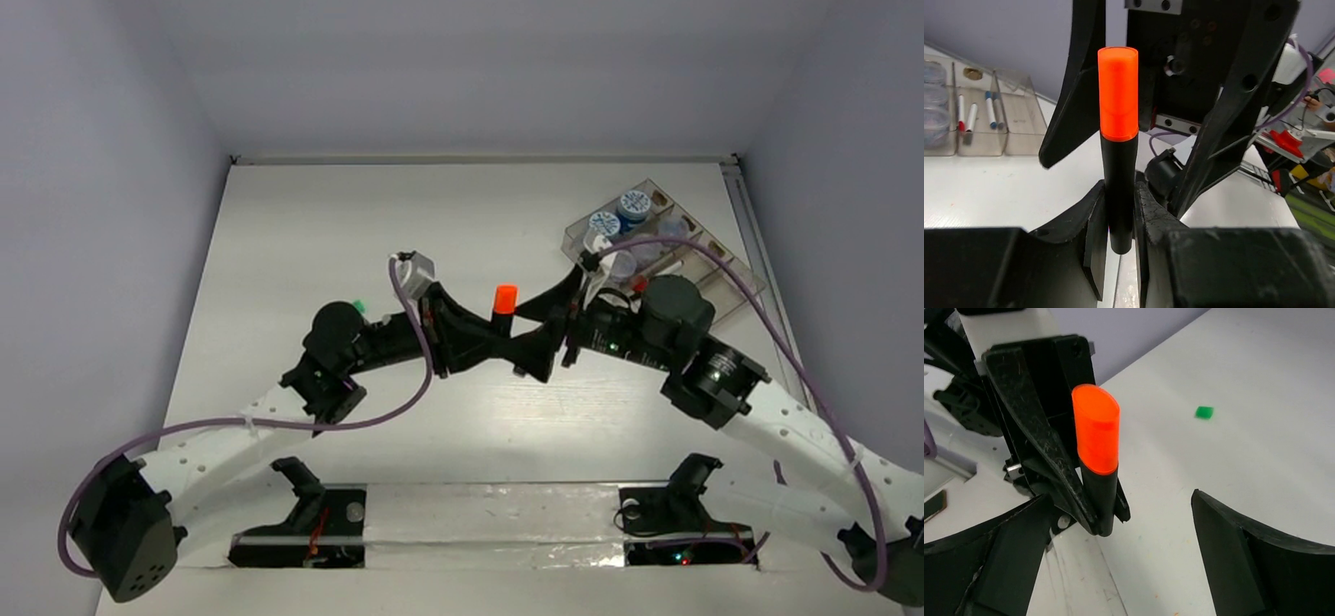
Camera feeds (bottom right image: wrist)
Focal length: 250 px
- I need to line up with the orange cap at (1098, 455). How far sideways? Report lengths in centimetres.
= 1.0 left
